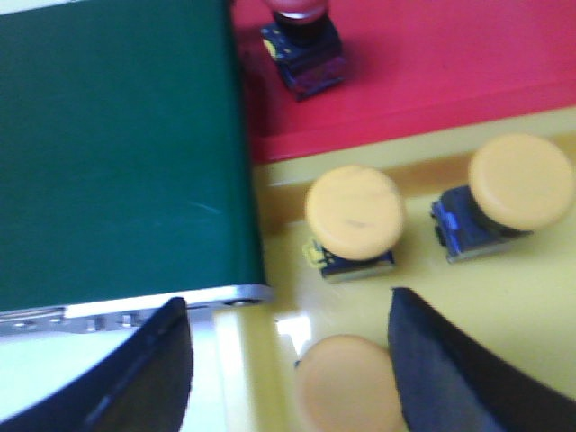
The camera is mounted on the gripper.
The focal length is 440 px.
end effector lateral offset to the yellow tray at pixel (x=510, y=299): 0.111 metres right.
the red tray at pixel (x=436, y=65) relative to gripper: 0.089 metres right, then 0.055 metres up, then 0.192 metres forward.
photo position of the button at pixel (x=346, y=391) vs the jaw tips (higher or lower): Lower.
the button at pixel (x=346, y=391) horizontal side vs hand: Right.
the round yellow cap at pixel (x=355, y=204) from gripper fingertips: 0.067 metres.
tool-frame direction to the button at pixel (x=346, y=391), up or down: Down.
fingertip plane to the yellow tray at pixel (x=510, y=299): 0.099 metres.
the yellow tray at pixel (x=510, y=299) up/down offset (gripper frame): 0.053 metres down.
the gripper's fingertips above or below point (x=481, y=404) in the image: Above.
